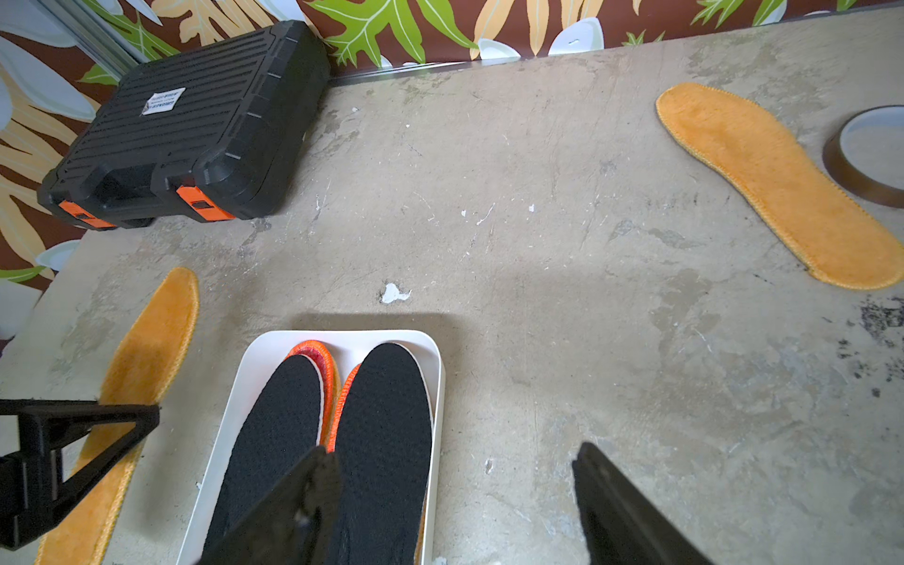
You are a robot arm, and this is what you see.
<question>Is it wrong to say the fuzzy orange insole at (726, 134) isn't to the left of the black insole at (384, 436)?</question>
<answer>no</answer>
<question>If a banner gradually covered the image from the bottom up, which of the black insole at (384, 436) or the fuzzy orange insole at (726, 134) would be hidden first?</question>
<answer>the black insole</answer>
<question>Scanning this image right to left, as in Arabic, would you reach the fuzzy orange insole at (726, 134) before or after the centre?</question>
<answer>before</answer>
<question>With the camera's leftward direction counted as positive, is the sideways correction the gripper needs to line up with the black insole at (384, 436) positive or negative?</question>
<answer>positive</answer>
